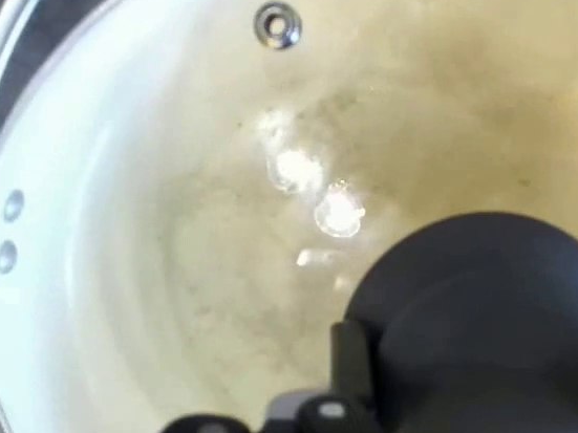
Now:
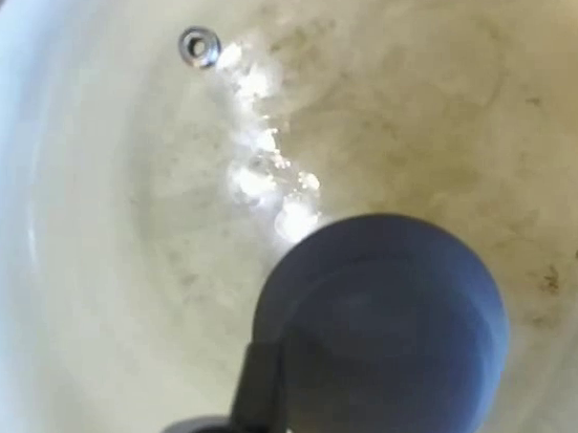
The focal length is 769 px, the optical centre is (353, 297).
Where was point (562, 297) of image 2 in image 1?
hidden
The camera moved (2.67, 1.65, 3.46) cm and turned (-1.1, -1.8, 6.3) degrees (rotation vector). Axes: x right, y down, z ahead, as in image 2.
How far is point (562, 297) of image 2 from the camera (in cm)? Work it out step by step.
Same point in image 1: hidden, so can't triangulate
Estimated depth ≈ 27.1 cm
